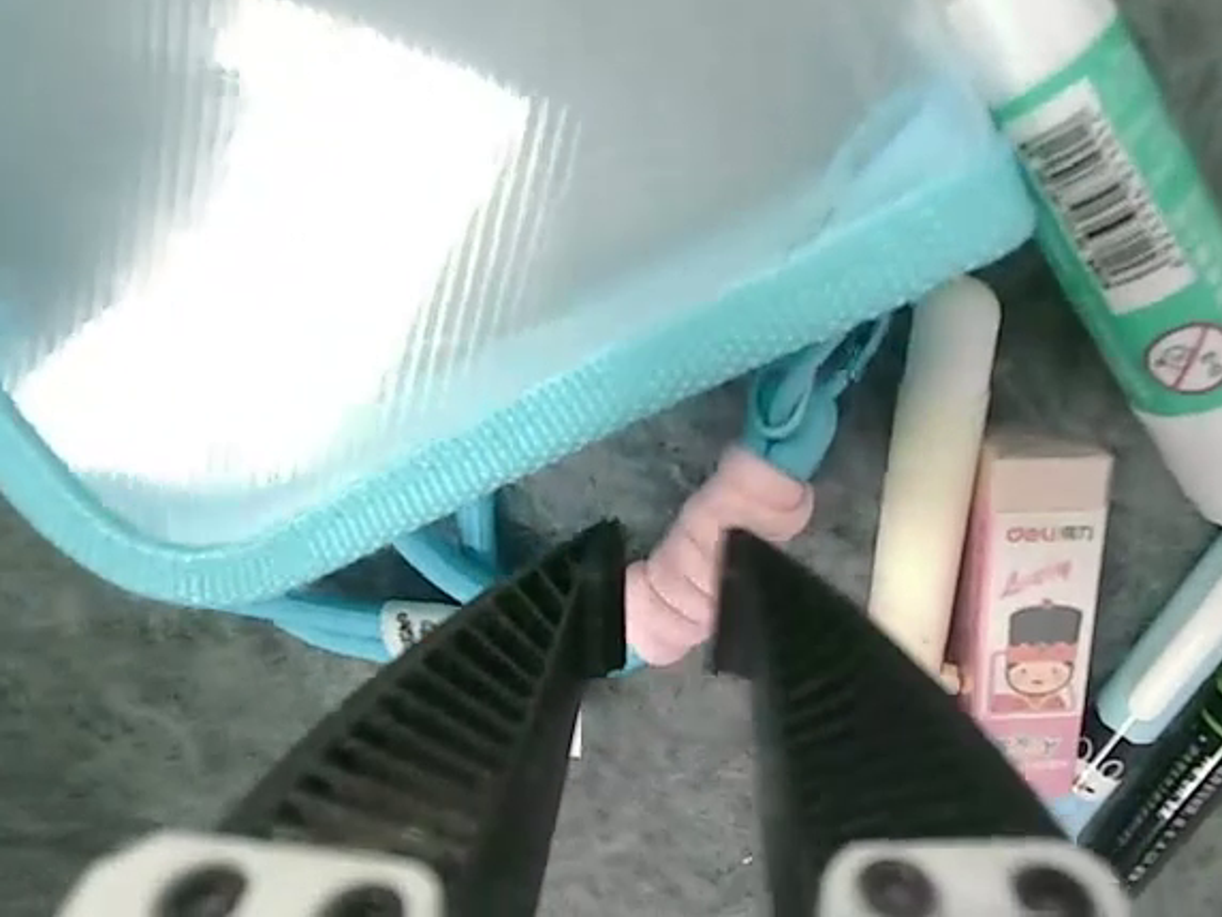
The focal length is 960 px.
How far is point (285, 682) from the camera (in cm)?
16.0
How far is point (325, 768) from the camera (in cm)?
8.6
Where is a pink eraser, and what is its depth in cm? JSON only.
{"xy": [1037, 526], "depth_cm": 13.1}
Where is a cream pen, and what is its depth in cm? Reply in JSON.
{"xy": [947, 381], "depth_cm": 12.9}
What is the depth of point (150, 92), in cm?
12.2
